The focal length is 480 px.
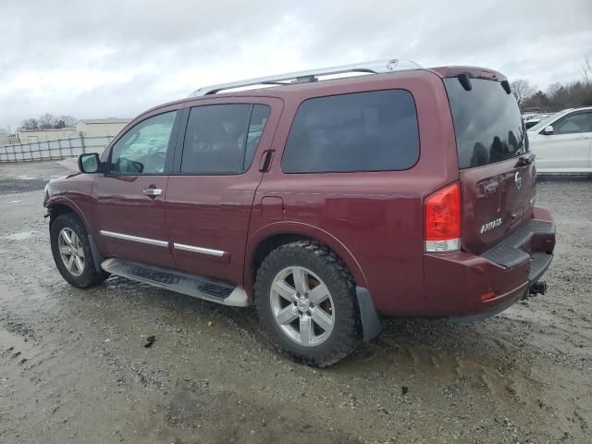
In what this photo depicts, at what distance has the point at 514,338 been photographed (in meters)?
3.48

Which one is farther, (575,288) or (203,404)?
(575,288)

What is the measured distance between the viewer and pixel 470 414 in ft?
8.66

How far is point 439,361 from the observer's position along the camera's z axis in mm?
3219

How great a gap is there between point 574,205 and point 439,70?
6608mm

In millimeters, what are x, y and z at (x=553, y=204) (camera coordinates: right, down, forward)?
(4432, -294, 8297)

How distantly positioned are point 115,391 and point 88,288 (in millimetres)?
2256

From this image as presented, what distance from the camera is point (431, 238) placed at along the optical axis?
258 cm

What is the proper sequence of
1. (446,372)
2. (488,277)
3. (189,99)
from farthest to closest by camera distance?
(189,99) > (446,372) > (488,277)

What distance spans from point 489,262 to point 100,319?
3271 mm

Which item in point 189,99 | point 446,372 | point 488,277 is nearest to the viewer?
point 488,277

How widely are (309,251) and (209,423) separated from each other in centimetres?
114

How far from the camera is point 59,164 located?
1223 inches

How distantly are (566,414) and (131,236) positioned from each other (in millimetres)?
3475

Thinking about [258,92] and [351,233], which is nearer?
[351,233]

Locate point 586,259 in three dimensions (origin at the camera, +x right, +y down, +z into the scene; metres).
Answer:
(3.11, 0.40, 5.16)

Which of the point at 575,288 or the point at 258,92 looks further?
the point at 575,288

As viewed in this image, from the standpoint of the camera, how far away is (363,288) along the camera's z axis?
286cm

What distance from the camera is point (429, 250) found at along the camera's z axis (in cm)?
260

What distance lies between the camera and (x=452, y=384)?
294 cm

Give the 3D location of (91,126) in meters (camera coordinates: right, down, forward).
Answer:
(-24.90, -11.63, 58.59)

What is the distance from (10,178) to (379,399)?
25.9 m

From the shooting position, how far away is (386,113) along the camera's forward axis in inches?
111
